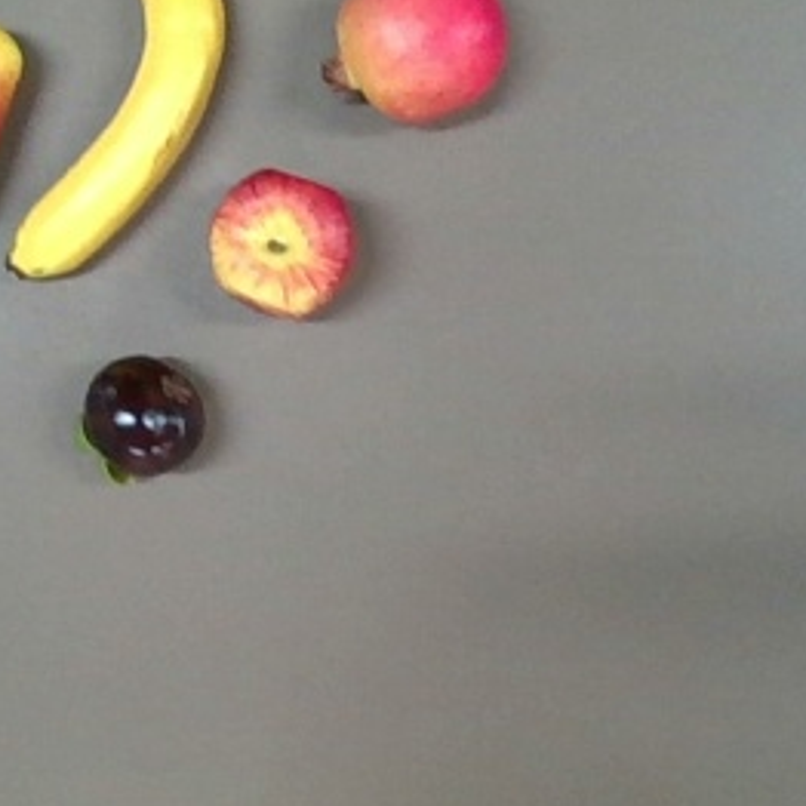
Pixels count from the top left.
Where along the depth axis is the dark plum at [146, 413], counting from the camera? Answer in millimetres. approximately 574 mm
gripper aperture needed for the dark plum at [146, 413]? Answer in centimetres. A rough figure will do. approximately 6 cm
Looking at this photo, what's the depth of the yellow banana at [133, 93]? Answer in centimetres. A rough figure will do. approximately 57 cm
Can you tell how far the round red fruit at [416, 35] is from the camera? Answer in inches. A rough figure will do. approximately 21 in
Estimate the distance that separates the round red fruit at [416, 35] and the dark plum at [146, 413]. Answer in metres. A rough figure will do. approximately 0.21 m
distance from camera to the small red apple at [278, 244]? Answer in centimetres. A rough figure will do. approximately 55 cm
